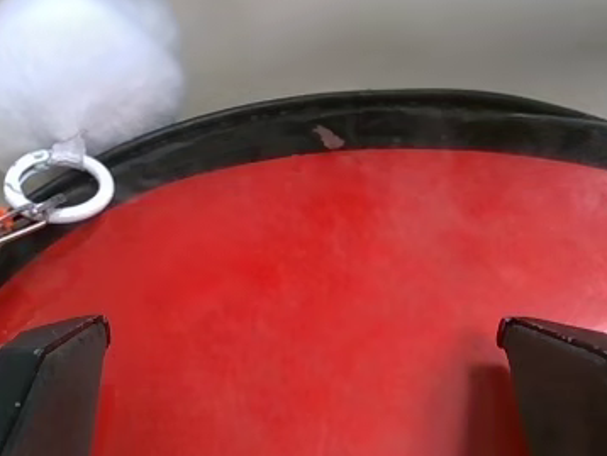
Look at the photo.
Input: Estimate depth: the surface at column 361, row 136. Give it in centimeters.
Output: 14.4 centimeters
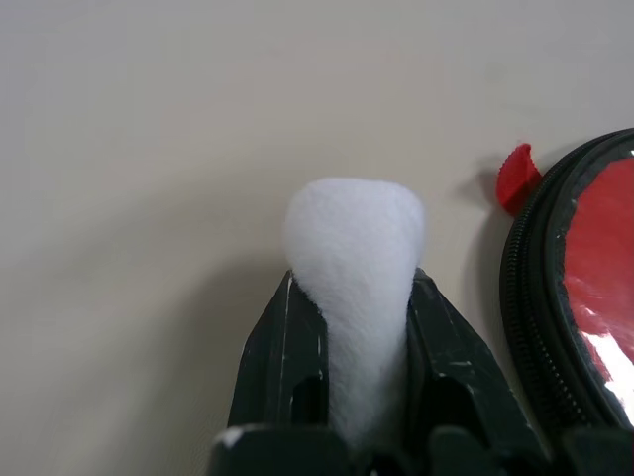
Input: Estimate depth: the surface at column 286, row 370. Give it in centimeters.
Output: 5.8 centimeters
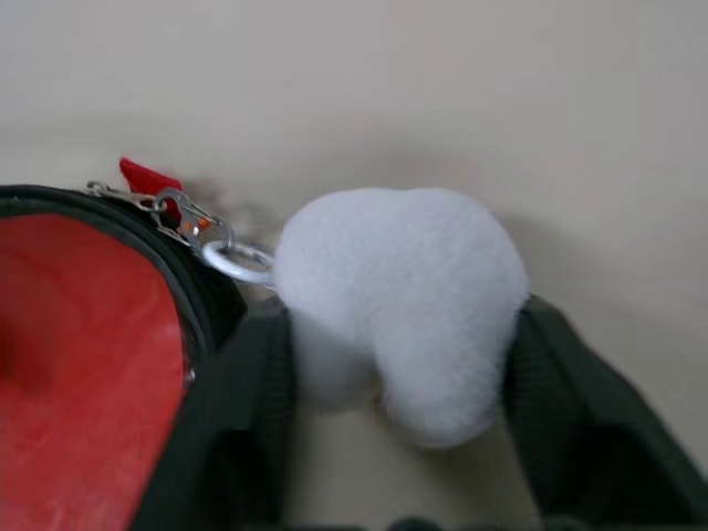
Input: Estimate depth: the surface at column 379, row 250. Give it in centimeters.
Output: 7.9 centimeters
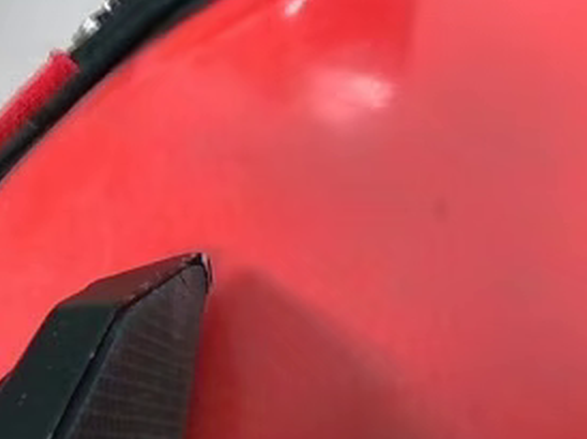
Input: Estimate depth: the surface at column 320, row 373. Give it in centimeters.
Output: 10.3 centimeters
